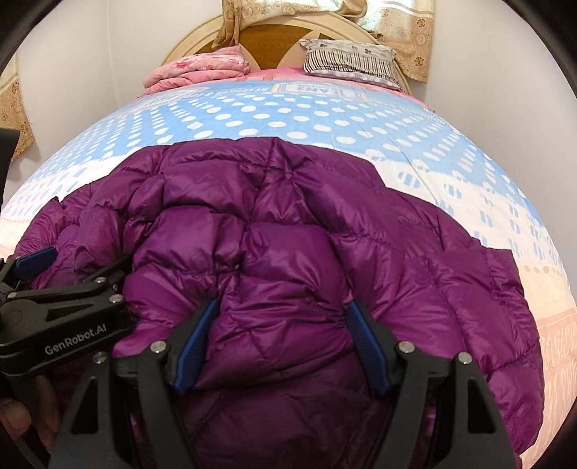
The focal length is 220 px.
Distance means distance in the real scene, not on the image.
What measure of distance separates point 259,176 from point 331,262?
9.2 centimetres

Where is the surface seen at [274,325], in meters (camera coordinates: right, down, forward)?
(-0.003, 0.035, 0.094)

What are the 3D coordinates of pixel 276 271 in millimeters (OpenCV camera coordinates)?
(-3, 13, 114)

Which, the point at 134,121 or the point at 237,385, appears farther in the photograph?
the point at 134,121

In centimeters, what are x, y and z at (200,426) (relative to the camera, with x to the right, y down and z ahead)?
(-3.7, 8.1, 7.0)

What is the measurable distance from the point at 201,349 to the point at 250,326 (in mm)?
24

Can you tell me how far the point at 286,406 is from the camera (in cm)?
7.8

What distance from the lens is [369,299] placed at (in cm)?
11.1

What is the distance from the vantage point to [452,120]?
3.606ft

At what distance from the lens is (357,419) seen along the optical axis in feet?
0.23

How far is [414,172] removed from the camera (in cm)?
23.5

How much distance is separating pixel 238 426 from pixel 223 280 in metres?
0.08

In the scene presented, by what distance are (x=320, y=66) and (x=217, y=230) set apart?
1236mm

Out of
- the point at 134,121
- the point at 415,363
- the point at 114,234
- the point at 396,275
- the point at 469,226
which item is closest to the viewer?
the point at 415,363

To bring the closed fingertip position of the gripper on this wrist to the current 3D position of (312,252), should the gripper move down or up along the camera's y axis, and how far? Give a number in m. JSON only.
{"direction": "up", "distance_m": 0.033}

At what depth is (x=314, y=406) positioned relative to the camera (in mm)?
77

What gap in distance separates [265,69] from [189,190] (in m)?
1.49

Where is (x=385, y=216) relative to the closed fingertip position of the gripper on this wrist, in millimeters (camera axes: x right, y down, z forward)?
(71, -57, 12)

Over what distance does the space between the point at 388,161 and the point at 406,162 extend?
3.2 centimetres

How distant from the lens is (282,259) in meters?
0.12

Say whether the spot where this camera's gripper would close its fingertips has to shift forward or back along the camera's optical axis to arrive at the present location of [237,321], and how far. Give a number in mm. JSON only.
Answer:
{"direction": "back", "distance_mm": 34}

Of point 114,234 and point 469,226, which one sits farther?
point 469,226

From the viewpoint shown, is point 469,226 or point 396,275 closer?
point 396,275

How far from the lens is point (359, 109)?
42.2cm

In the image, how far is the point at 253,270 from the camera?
4.68 inches

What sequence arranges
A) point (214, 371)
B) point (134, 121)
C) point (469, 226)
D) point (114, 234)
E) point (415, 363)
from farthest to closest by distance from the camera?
point (134, 121), point (469, 226), point (114, 234), point (214, 371), point (415, 363)

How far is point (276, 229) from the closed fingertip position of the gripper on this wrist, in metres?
0.05
